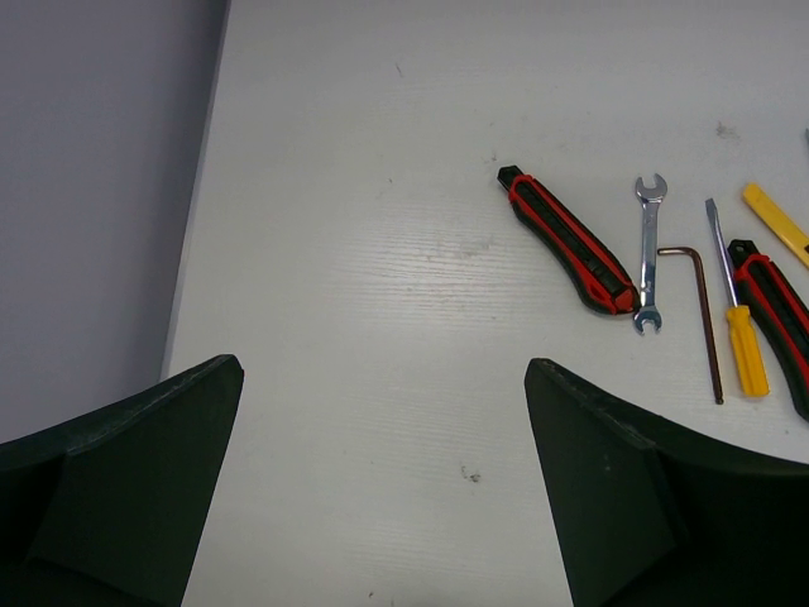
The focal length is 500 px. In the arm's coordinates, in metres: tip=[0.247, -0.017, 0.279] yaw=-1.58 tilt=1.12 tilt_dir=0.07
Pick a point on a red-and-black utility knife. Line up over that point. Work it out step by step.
Red-and-black utility knife: pixel (604, 287)
Going straight down, the gripper lands at: (442, 405)
Offset right in the picture ~ 0.129 m
Offset up in the picture ~ 0.088 m
Picture right, in the arm's axes = (cos(yaw), sin(yaw)) = (cos(-1.58), sin(-1.58)) = (-0.009, -1.000)
Picture up, in the arm's axes = (-sin(yaw), cos(yaw)) = (1.000, -0.009)
Move = offset right * picture right + offset up * picture up = 0.129 * (-0.009, -1.000) + 0.088 * (1.000, -0.009) = (0.087, -0.130) m
Target = tip + move = (0.247, -0.017) + (0.087, -0.130) = (0.334, -0.147) m
Length of the move = sqrt(0.087**2 + (-0.130)**2) = 0.156 m
Lined up before the move (within 0.02 m)? 0.156 >= 0.02, so no
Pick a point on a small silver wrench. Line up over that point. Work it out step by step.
Small silver wrench: pixel (650, 196)
Going straight down, the gripper lands at: (442, 405)
Offset right in the picture ~ 0.176 m
Offset up in the picture ~ 0.170 m
Picture right, in the arm's axes = (cos(yaw), sin(yaw)) = (cos(-1.58), sin(-1.58)) = (-0.009, -1.000)
Picture up, in the arm's axes = (-sin(yaw), cos(yaw)) = (1.000, -0.009)
Move = offset right * picture right + offset up * picture up = 0.176 * (-0.009, -1.000) + 0.170 * (1.000, -0.009) = (0.168, -0.178) m
Target = tip + move = (0.247, -0.017) + (0.168, -0.178) = (0.415, -0.195) m
Length of the move = sqrt(0.168**2 + (-0.178)**2) = 0.245 m
Lined up before the move (within 0.02 m)? 0.245 >= 0.02, so no
